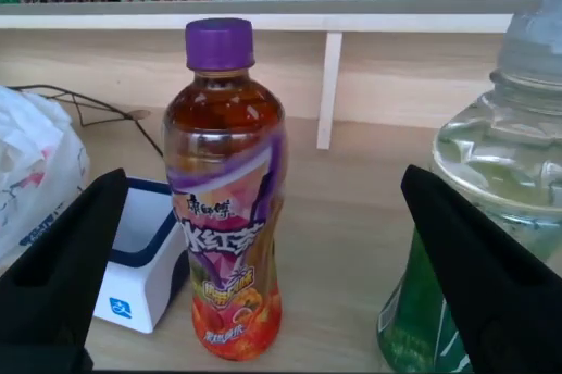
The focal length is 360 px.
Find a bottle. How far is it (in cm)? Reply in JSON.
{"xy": [224, 128], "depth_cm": 15.1}
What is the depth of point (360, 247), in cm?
34.5
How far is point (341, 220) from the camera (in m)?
0.38
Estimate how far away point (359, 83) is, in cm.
50.0
